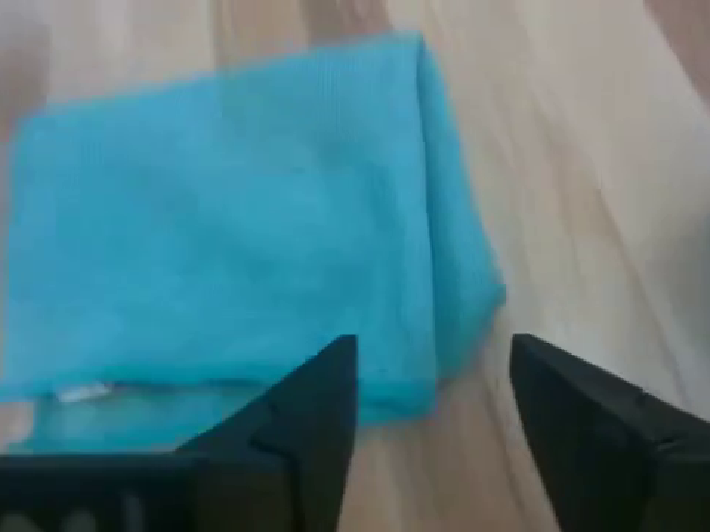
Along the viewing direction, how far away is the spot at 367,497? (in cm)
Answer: 13.8 cm or so.
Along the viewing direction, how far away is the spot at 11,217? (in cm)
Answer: 21.1 cm or so.
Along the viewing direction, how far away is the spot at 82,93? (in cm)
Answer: 23.2 cm or so.
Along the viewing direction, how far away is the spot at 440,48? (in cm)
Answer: 18.9 cm or so.
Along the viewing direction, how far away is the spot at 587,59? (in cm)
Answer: 17.0 cm or so.
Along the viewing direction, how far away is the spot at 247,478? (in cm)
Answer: 4.5 cm or so.
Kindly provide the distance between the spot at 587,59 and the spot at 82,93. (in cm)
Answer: The distance is about 22.1 cm.
